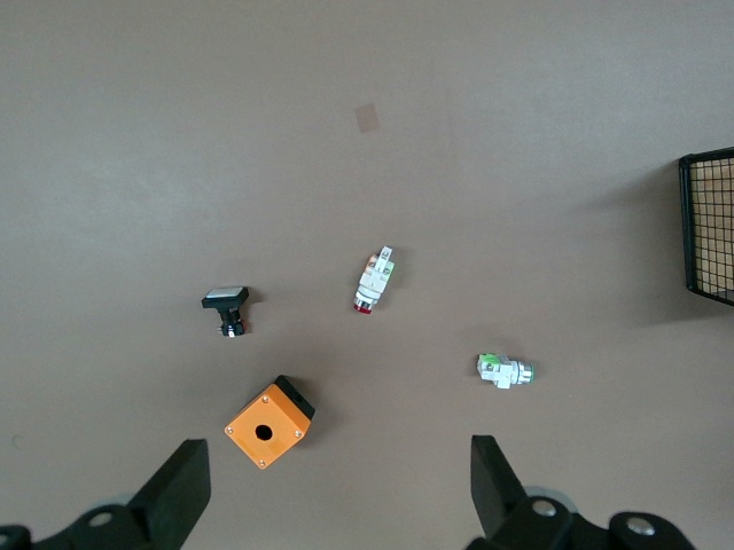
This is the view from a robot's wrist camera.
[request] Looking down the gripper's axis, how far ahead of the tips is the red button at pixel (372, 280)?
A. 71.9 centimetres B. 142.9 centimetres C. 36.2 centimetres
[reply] C
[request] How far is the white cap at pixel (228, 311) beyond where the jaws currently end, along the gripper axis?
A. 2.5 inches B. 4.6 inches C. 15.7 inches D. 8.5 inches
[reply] C
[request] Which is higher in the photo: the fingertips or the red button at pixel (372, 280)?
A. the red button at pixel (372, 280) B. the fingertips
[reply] A
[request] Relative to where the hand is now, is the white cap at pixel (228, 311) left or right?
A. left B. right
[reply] A
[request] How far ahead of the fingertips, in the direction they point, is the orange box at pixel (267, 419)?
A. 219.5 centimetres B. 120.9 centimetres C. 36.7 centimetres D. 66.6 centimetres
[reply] C
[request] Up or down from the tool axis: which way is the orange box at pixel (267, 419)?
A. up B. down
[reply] B
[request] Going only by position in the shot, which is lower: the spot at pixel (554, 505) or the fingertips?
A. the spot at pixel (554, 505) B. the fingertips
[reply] A
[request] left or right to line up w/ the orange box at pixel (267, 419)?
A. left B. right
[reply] A
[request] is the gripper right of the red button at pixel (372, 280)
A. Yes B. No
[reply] B
